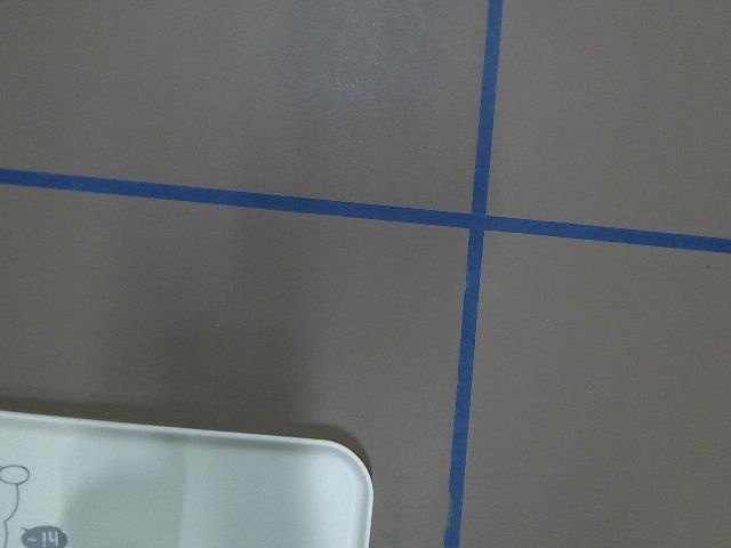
- sensor-to-blue tape cross at [478, 218] distance: 357 millimeters
- camera range to point [399, 445]: 350 millimeters
- range point [371, 273] to the blue tape cross at [478, 218]: 81 millimeters
